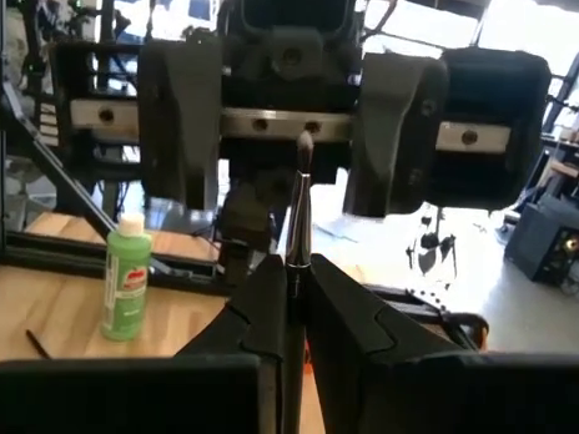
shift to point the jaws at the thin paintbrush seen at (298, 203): 0.2 cm left; 2.1 cm up
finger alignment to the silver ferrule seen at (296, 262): 0.3 cm left; 0.8 cm up
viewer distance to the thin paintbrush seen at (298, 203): 10.0 cm
